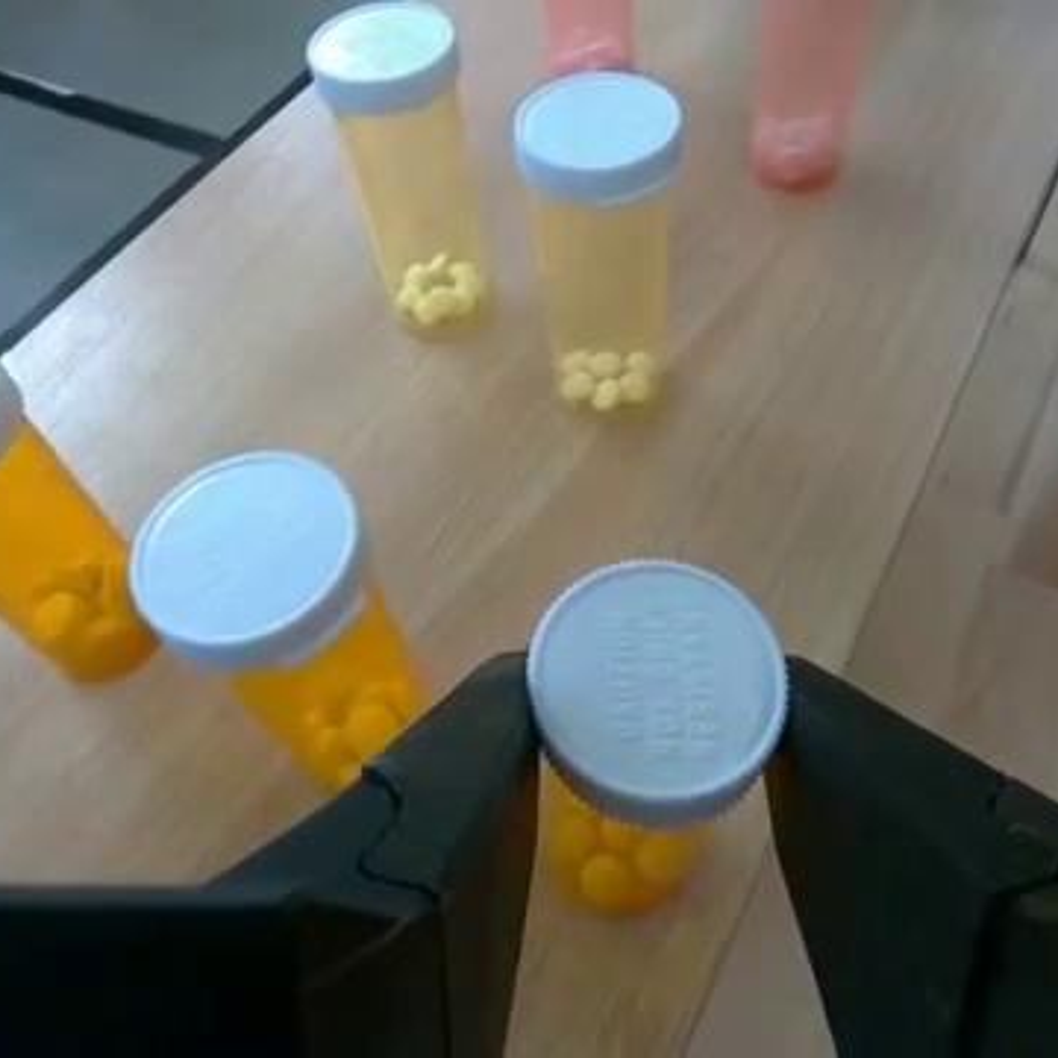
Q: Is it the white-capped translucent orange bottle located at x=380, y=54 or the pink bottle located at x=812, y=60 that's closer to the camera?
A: The white-capped translucent orange bottle.
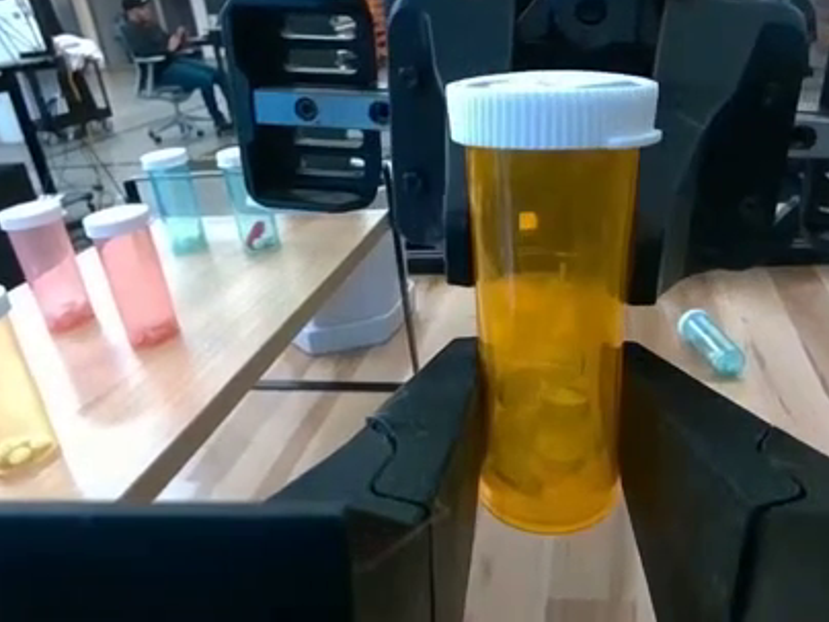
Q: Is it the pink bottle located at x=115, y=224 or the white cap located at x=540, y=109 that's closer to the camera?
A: The white cap.
